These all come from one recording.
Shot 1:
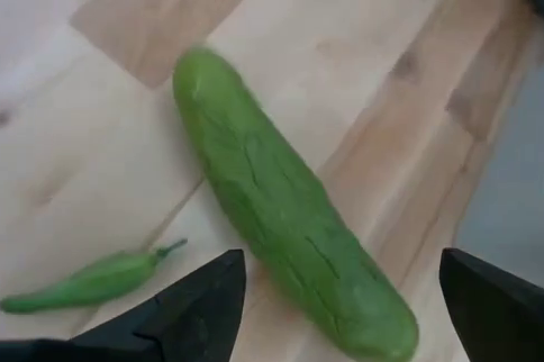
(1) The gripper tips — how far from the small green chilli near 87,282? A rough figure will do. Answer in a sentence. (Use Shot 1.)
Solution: The gap from the gripper tips to the small green chilli near 87,282 is around 103 mm.
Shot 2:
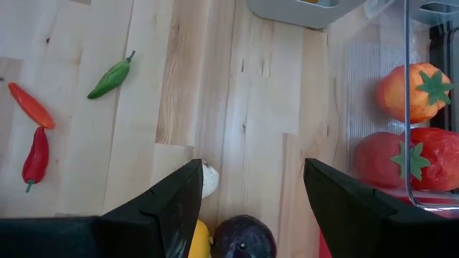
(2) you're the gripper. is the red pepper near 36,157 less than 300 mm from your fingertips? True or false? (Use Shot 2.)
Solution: True.
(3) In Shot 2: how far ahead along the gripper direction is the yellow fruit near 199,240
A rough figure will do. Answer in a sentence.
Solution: The forward offset of the yellow fruit near 199,240 from the gripper's fingertips along the gripper's pointing direction is 76 mm.
